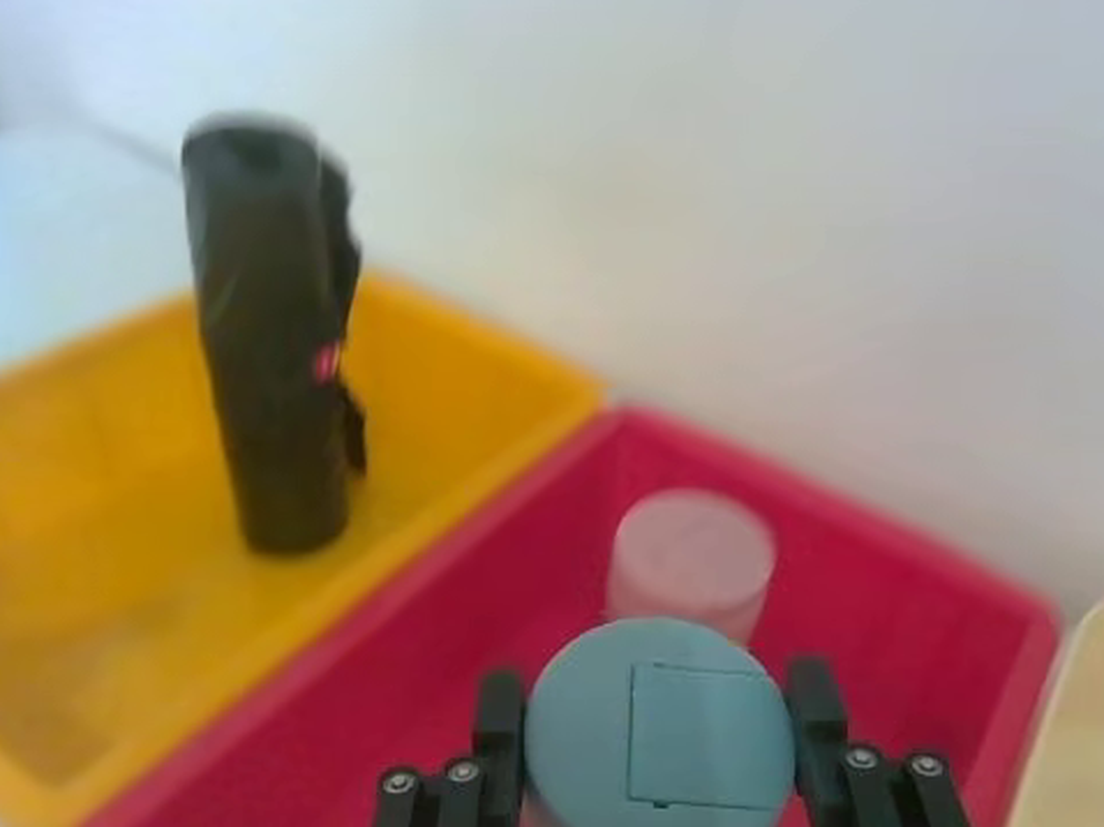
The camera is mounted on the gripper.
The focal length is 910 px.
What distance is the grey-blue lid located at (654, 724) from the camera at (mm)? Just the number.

155

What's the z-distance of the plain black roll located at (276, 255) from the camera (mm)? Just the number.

271

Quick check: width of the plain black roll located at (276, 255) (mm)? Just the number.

46

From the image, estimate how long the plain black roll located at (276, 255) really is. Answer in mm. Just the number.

158

